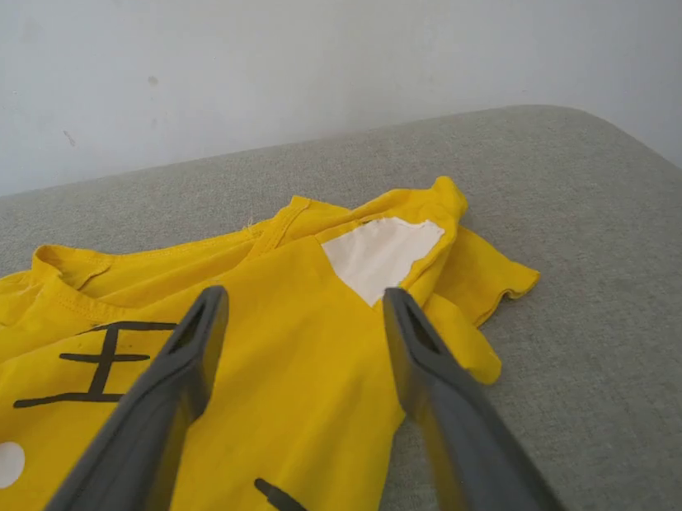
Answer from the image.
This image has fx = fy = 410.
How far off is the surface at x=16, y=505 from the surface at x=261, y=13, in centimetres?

Roughly 42.8 centimetres

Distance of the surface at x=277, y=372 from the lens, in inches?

Roughly 7.4 inches

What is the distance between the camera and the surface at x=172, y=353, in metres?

Roughly 0.082 metres

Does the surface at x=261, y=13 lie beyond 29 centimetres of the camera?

Yes

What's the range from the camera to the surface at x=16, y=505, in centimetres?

Roughly 14.9 centimetres

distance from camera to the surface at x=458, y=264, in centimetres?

Roughly 22.2 centimetres

